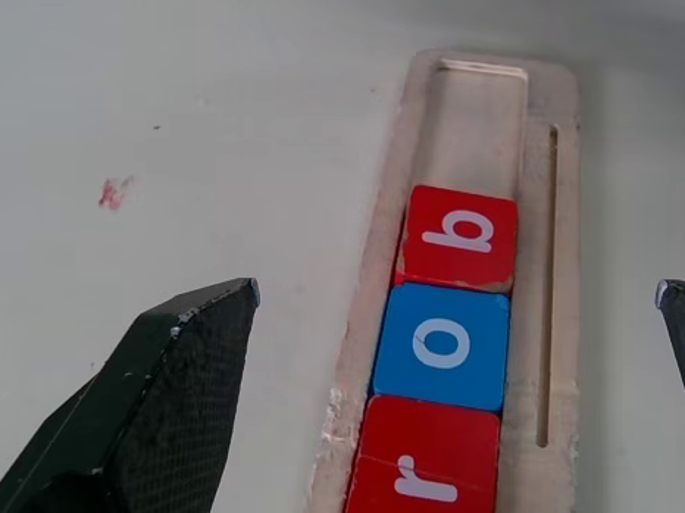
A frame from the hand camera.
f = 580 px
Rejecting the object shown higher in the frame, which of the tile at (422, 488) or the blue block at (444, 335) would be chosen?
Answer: The tile
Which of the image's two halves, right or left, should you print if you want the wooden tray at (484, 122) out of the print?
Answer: Left
